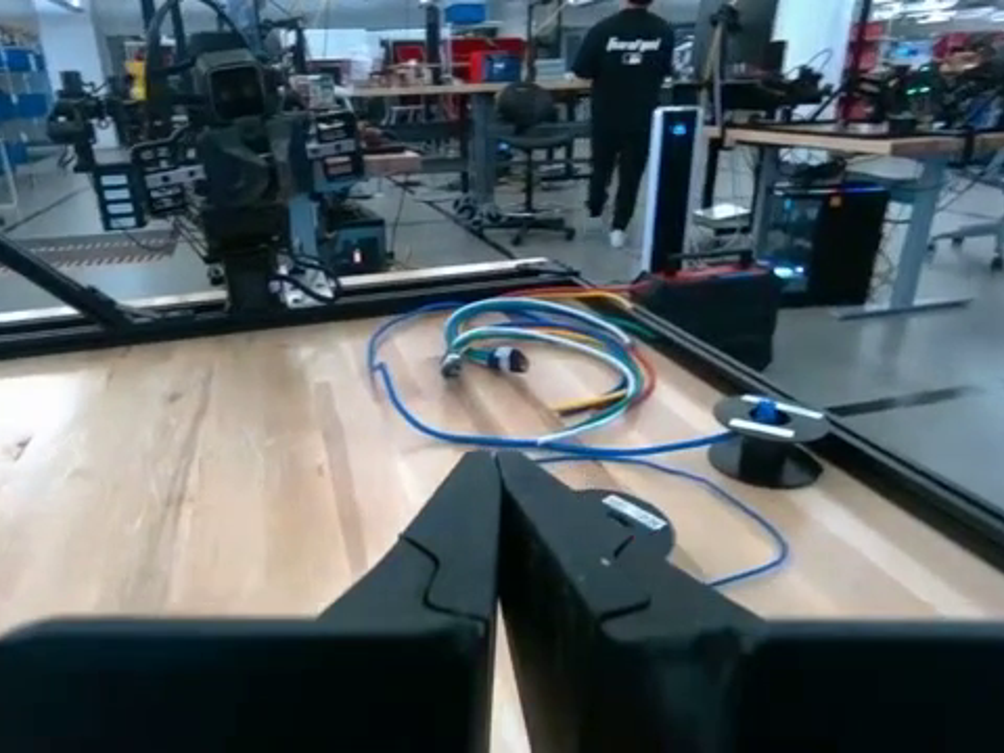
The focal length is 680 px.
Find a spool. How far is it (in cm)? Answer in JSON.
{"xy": [762, 459], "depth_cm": 42.2}
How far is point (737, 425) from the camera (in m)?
0.420
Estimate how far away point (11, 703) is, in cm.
3.5
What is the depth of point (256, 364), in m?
0.641
